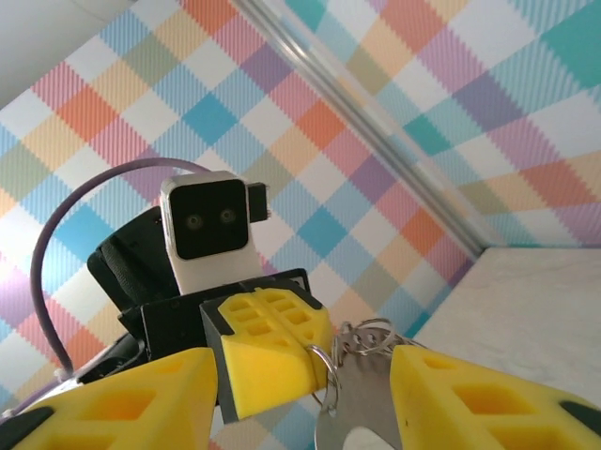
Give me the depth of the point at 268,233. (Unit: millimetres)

Approximately 809 millimetres.

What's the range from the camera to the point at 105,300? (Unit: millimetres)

Close to 742 millimetres.

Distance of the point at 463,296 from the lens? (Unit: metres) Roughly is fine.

Estimated at 0.77 metres.

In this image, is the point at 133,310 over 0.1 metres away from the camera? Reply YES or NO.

YES.

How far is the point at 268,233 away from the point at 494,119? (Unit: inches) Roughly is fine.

Estimated: 19 inches.

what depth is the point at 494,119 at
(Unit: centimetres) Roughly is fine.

Close to 58 centimetres.

